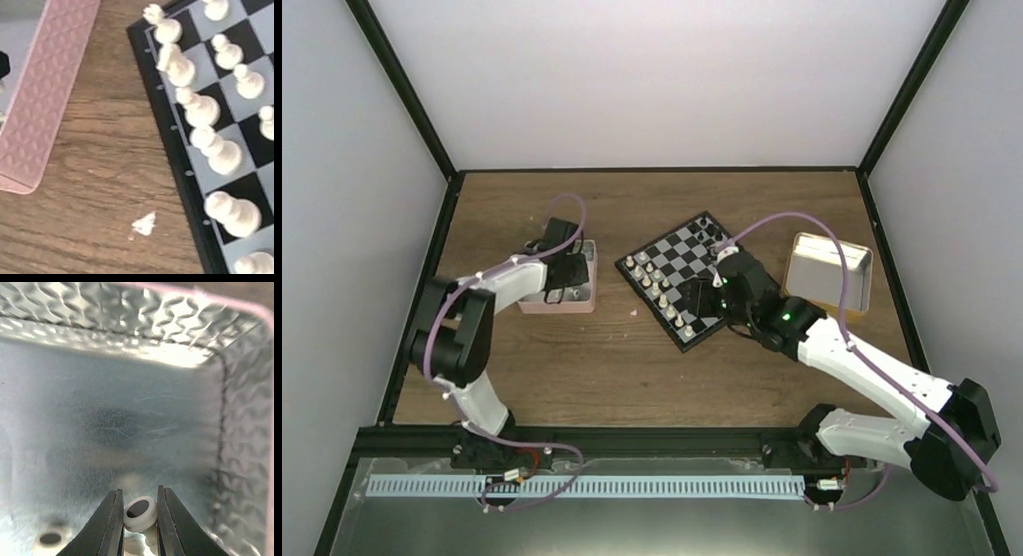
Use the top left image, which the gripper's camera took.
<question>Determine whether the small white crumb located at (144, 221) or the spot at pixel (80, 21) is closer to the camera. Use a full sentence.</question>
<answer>Between the spot at pixel (80, 21) and the small white crumb located at (144, 221), the nearer to the camera turns out to be the small white crumb located at (144, 221).</answer>
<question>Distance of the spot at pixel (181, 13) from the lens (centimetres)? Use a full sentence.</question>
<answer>The spot at pixel (181, 13) is at a depth of 33.8 centimetres.</answer>
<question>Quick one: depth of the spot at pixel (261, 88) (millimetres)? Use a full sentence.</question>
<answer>Looking through the camera, the spot at pixel (261, 88) is about 284 millimetres away.</answer>
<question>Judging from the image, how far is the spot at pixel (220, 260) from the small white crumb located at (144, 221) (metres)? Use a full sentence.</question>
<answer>Going straight from the spot at pixel (220, 260) to the small white crumb located at (144, 221) covers 0.065 metres.</answer>
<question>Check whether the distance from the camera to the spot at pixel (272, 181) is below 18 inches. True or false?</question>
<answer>True.</answer>
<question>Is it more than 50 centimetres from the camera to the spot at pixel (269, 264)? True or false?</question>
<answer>False.</answer>
